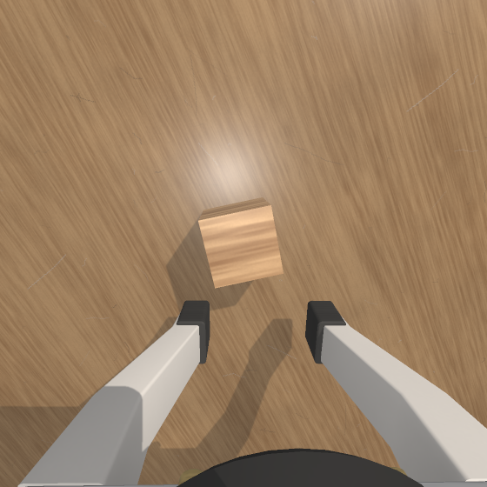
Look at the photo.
Query: In gripper terms, how much left/right and up/down until the tool tip points at the block?
Result: 0.8 centimeters to the left, 4.0 centimeters up.
Query: The spot at pixel (59, 410) is the target. How far do I shift sideways and vertically to align?
Result: 10.9 centimeters to the left, 6.4 centimeters down.
Query: How far ahead, along the approach direction, is the spot at pixel (59, 410) from the gripper fingers?
Result: 1.3 centimeters.
Query: Say which of the spot at pixel (335, 65) and the spot at pixel (271, 409) is closer to the gripper's fingertips.
Result: The spot at pixel (271, 409).
Query: Find the depth of the block.
Result: 11.5 centimeters.
